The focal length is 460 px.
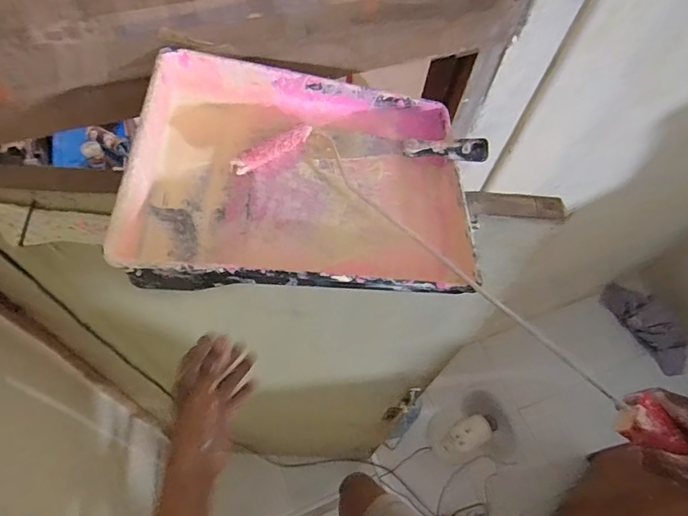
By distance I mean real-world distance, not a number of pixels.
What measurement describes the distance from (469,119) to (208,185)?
52.7 cm

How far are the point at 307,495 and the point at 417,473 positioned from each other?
21.67 inches

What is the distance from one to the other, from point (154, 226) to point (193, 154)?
4.37 inches

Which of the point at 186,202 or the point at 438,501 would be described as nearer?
the point at 186,202

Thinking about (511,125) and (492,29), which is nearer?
(492,29)

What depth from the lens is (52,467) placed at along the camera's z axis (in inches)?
34.38

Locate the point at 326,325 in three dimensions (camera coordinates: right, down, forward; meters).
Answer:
(-0.037, 0.145, 0.989)

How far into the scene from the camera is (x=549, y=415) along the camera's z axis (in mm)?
2097

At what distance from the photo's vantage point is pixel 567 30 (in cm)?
74.9

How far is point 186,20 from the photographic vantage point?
54.0 centimetres

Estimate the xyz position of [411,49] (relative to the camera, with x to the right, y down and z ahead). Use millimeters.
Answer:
(103, -319, 706)

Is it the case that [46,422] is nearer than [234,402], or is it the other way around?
[234,402]

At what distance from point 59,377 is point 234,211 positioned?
726 mm

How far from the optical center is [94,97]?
543 mm

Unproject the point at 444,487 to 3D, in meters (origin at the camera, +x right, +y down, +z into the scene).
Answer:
(0.493, 1.130, 2.268)

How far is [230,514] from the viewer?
2169mm

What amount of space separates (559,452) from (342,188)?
2.073 m

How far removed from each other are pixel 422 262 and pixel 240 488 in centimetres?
209.7

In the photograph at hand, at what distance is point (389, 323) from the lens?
37.01 inches

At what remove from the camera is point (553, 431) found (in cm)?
209.8

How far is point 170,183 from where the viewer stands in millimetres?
533

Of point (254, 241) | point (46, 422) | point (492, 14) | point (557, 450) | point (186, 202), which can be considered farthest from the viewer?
point (557, 450)

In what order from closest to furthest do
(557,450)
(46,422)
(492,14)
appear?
(492,14) < (46,422) < (557,450)
